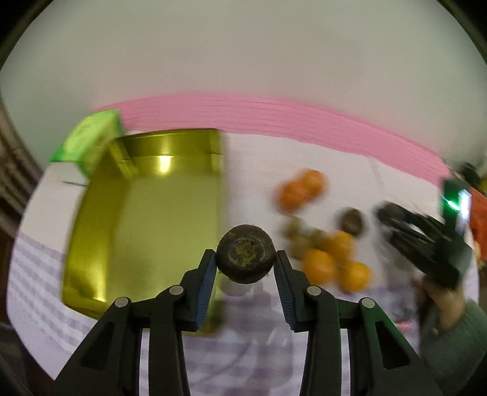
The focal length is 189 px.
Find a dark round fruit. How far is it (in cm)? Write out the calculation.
Pixel: (245, 257)
Edges: (222, 235), (268, 272)
Apparent size = √((268 - 222)² + (272 - 235)²) = 59 px
Real size ≈ 3.7 cm
Depth = focal length · real size / apparent size = 189 · 3.7 / 59 = 11.9 cm
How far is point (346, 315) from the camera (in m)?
0.061
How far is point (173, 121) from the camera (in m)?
0.328
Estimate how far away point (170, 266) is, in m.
0.195
